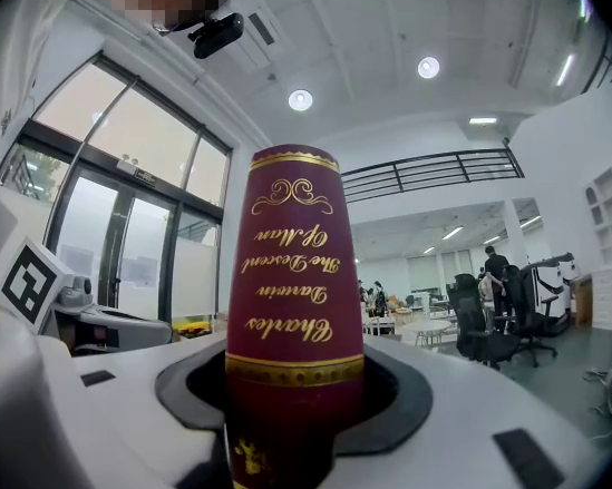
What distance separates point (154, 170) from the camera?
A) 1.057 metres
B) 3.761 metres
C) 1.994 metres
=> C
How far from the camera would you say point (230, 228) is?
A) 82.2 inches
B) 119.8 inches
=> B
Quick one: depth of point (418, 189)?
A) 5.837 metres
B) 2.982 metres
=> B
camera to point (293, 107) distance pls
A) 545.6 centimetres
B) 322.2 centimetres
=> B
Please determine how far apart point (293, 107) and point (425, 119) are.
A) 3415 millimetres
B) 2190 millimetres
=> A
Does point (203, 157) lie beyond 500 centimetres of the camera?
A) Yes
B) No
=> B
